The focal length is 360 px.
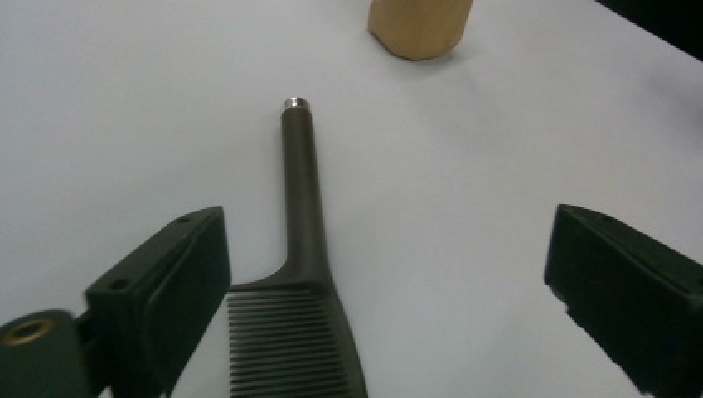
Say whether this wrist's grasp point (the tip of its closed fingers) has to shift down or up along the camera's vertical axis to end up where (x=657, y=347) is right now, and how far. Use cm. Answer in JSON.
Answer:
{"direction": "down", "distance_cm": 1.9}

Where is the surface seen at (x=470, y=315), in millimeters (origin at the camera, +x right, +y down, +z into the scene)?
(60, 59, 183)

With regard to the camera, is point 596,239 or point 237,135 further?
point 237,135

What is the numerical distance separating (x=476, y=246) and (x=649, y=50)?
1.460 ft

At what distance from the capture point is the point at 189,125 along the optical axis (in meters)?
0.212

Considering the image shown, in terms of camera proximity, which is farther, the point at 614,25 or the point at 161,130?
the point at 614,25

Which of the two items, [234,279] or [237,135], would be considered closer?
[234,279]

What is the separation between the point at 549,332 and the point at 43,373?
0.207m

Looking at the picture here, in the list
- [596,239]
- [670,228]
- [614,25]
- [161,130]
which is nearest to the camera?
[596,239]

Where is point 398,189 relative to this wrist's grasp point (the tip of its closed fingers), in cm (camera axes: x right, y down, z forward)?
(1.9, -1.3, 10.7)

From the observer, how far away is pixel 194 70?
0.787ft

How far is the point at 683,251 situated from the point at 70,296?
0.361 m

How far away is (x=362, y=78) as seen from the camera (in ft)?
0.913

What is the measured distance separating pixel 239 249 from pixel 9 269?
0.297ft

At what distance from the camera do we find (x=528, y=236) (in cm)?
22.3

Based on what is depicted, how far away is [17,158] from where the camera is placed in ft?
0.574

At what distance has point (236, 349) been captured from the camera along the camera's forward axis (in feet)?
0.474

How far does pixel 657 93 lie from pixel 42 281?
0.538 m

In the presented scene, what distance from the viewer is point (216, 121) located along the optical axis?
218mm

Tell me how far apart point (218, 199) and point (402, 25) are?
7.89 inches

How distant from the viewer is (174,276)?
0.220ft

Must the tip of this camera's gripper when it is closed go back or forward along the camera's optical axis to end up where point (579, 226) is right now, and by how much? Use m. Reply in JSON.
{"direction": "back", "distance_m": 0.031}

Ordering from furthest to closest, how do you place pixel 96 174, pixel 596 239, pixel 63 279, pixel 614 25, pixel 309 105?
pixel 614 25 → pixel 309 105 → pixel 96 174 → pixel 63 279 → pixel 596 239

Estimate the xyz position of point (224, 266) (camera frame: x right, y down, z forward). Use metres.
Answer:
(-0.032, 0.017, 0.090)

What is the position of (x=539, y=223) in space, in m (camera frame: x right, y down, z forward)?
(0.122, 0.015, 0.232)

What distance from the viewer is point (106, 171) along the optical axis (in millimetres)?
182

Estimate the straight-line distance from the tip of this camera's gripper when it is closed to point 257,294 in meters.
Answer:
0.074
